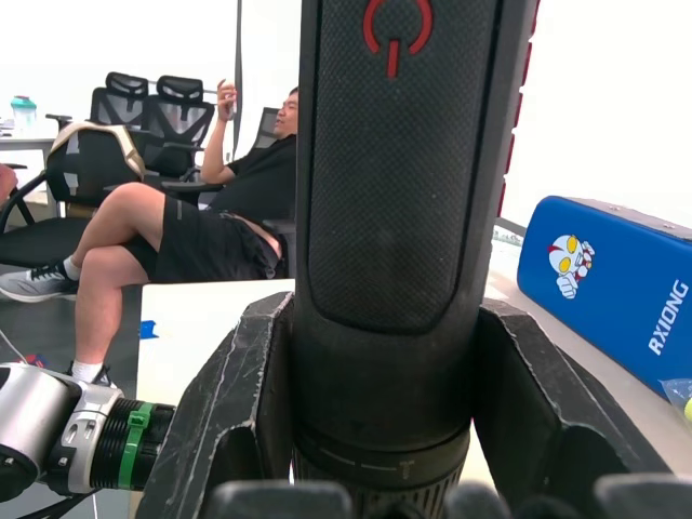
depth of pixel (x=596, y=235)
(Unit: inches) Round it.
Pixel (x=596, y=235) sits about 25 in away.

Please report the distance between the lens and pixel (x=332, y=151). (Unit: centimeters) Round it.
The depth is 6 cm.

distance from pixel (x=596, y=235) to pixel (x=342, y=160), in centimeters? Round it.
The distance is about 68 cm.

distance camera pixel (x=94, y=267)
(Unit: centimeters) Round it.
133 cm from the camera.

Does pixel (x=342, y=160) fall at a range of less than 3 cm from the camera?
No.

